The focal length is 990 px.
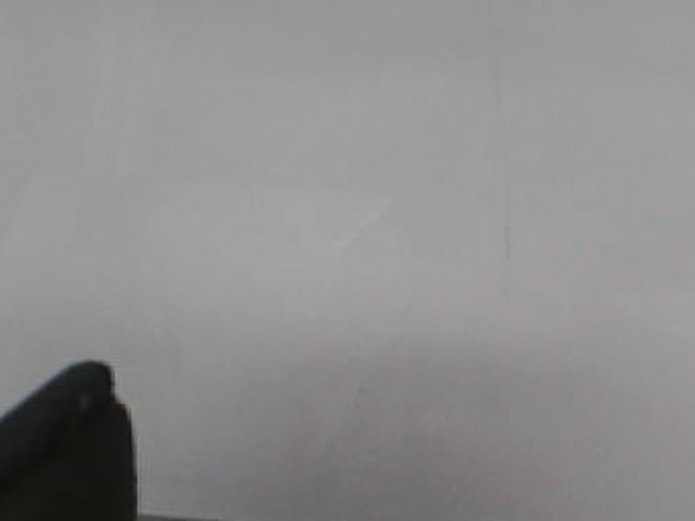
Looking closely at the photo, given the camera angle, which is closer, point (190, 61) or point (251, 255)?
point (190, 61)

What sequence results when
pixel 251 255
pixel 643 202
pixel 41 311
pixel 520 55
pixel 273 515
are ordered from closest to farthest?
pixel 520 55, pixel 643 202, pixel 251 255, pixel 41 311, pixel 273 515

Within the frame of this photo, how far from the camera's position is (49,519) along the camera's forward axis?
0.330 feet

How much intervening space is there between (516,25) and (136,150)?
130 millimetres

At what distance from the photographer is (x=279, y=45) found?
30.0 centimetres

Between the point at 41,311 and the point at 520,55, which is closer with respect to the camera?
the point at 520,55

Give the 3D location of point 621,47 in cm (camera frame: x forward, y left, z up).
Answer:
(28.2, -8.0, 6.2)

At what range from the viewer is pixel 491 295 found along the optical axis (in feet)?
1.119

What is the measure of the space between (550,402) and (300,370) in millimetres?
92

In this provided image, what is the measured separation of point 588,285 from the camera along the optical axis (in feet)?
1.092

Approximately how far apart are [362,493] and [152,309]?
0.370 ft

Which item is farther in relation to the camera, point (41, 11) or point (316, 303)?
point (316, 303)

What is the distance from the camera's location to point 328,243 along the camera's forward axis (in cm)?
33.9

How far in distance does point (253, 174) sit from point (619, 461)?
0.575 ft

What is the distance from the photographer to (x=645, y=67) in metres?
0.285

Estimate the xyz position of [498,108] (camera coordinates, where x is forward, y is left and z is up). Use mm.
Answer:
(300, -46, 47)

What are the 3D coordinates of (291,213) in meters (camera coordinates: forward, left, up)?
(0.334, 0.018, 0.016)

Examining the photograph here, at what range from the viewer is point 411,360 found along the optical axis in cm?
36.3

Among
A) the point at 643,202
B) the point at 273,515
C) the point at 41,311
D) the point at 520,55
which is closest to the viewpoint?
the point at 520,55

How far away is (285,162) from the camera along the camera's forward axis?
1.061 ft

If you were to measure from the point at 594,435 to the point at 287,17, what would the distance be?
0.192m

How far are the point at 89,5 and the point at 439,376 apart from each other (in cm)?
17.4

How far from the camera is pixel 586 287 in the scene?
1.094ft
